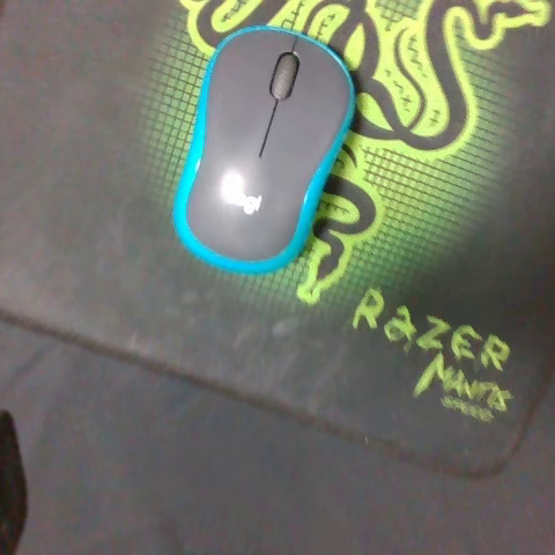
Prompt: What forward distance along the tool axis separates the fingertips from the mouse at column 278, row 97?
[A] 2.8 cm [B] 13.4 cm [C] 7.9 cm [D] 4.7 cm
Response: B

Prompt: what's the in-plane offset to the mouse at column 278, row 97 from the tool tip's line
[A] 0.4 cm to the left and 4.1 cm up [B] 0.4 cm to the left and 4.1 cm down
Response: A

